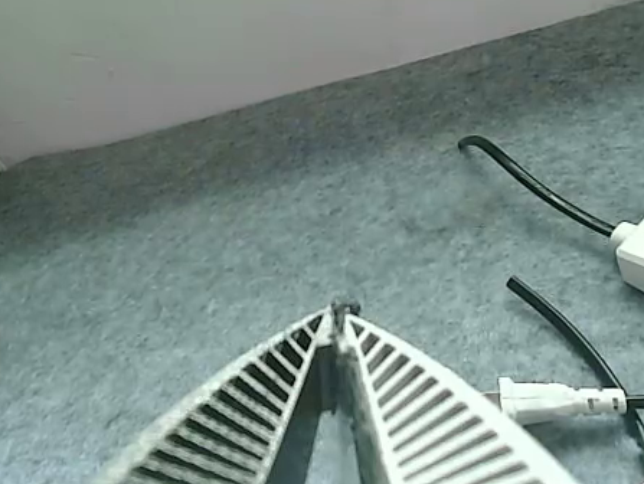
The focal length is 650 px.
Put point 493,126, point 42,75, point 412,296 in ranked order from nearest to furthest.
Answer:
point 412,296 < point 493,126 < point 42,75

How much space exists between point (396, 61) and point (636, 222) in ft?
0.786

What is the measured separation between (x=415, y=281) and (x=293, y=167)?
14.8cm

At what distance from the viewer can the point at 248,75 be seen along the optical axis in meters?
0.489

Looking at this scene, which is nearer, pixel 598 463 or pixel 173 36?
pixel 598 463

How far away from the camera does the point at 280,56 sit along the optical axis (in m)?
0.473

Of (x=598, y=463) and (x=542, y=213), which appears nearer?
(x=598, y=463)

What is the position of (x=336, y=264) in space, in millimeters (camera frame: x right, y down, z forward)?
(7, 11, 321)

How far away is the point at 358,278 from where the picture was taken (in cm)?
30.7

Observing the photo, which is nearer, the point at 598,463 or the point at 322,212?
the point at 598,463

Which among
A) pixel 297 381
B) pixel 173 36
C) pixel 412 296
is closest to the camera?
pixel 297 381

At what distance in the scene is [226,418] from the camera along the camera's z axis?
3.91 inches

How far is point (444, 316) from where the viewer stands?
10.53 inches

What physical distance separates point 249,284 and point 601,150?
186 mm

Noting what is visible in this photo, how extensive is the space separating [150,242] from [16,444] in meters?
0.135

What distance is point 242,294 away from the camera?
33.3 cm

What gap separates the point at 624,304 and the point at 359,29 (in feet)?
0.931

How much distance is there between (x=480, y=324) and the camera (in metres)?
0.257

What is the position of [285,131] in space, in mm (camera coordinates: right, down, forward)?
(-25, -76, 448)

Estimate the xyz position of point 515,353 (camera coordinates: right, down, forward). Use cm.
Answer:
(7.2, 4.2, 24.1)

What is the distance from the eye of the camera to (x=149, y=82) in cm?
51.1

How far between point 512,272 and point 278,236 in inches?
5.41

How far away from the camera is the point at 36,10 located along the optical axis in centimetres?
48.8
